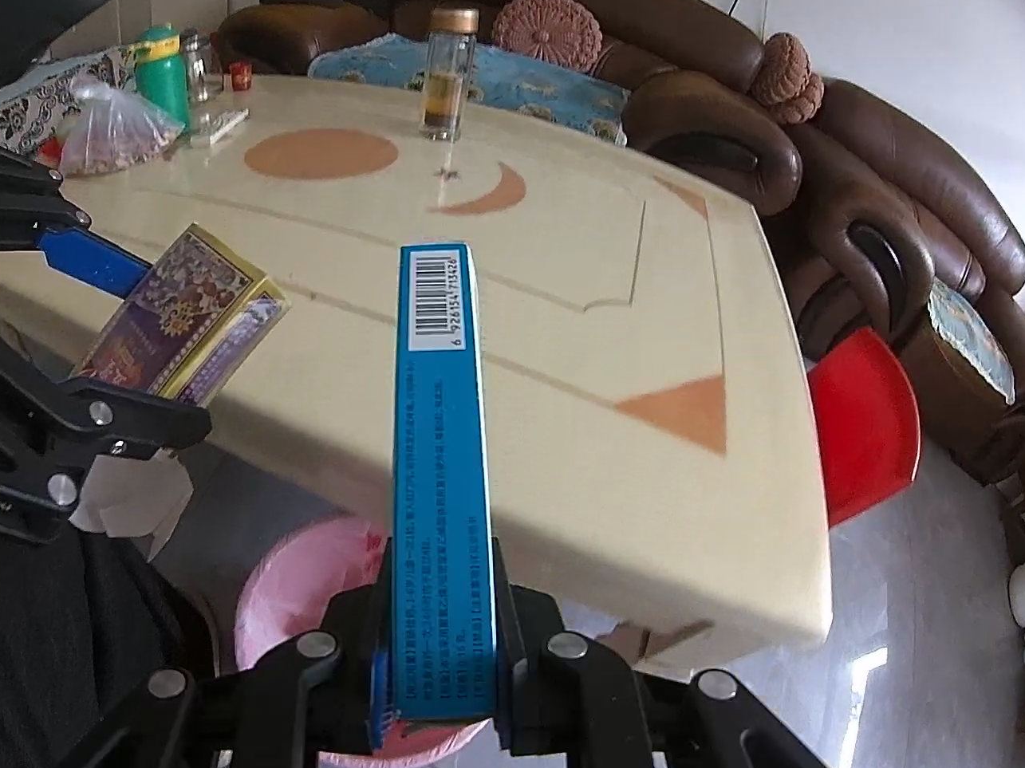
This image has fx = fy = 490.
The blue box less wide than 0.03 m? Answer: Yes
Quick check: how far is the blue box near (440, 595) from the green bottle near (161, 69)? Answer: Roughly 0.819 m
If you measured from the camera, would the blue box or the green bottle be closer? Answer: The blue box
